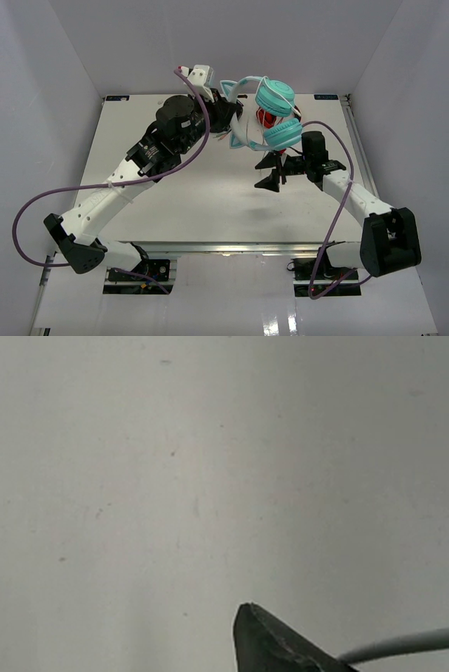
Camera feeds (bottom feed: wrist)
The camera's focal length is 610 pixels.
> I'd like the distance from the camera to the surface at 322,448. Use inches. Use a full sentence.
From the lens, the surface at 322,448 is about 14.4in away.
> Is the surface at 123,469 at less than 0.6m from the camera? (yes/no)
yes
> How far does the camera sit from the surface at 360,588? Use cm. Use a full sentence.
In this image, the depth of the surface at 360,588 is roughly 32.8cm.
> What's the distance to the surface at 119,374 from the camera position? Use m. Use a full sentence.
The surface at 119,374 appears at a camera distance of 0.379m.
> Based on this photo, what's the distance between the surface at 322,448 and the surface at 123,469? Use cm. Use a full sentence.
The 3D distance between the surface at 322,448 and the surface at 123,469 comes to 11.6cm.
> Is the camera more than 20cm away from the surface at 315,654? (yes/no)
no
